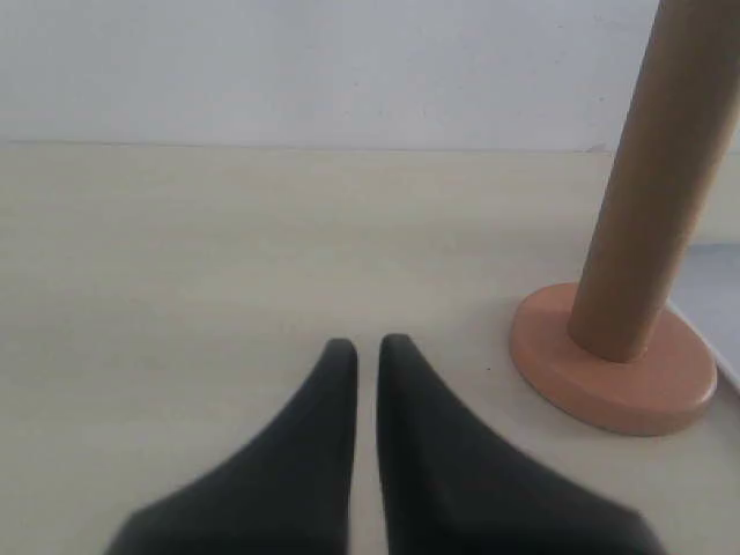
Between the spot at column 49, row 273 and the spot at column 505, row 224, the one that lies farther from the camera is the spot at column 505, row 224.
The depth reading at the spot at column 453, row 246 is 19.8 inches.
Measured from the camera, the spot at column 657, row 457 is 12.7 inches away.
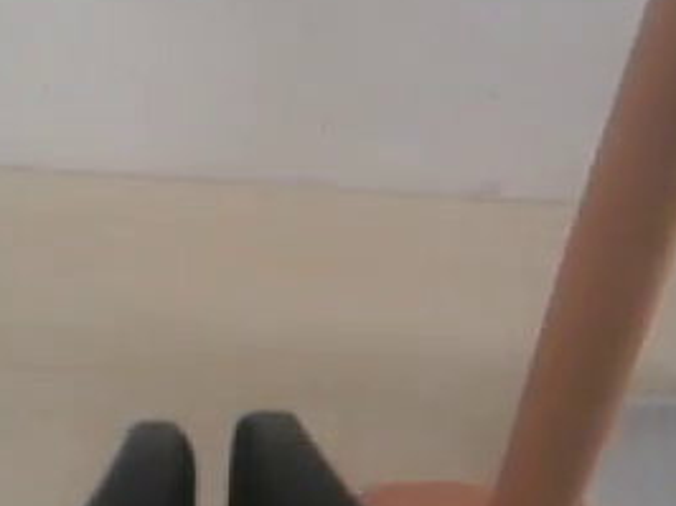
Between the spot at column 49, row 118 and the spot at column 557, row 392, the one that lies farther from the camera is the spot at column 49, row 118.
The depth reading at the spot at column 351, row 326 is 23.3 inches.
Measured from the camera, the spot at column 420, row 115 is 28.8 inches away.
